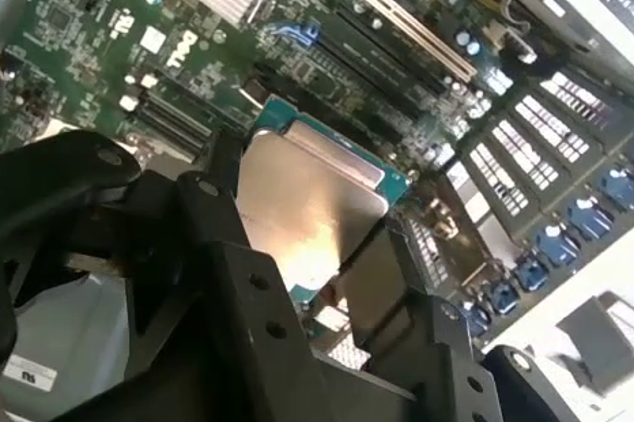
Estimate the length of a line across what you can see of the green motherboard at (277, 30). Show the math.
True size ≈ 29.3 cm
Opposite edges: (18, 24), (490, 35)
Apparent size = √((490 - 18)² + (35 - 24)²) = 472 px
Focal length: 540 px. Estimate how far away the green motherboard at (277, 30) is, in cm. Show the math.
Distance = focal length × true size / apparent size = 540 × 29.3 / 472 = 33.5 cm
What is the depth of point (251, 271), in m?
0.088
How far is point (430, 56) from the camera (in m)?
0.337
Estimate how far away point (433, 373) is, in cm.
9.5
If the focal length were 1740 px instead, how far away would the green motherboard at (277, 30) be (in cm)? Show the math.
Distance = focal length × true size / apparent size = 1740 × 29.3 / 472 = 108.0 cm
